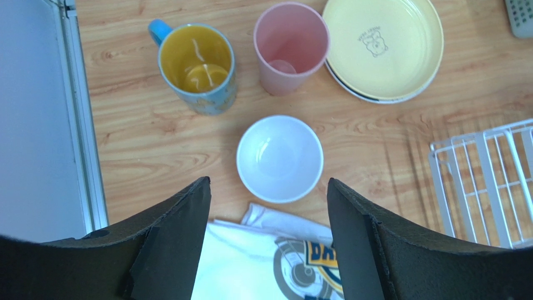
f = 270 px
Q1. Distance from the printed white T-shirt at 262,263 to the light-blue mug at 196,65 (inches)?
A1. 11.8 inches

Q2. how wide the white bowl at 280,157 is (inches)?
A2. 4.7 inches

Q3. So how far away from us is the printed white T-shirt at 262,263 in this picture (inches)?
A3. 14.8 inches

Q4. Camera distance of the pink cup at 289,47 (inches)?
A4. 15.2 inches

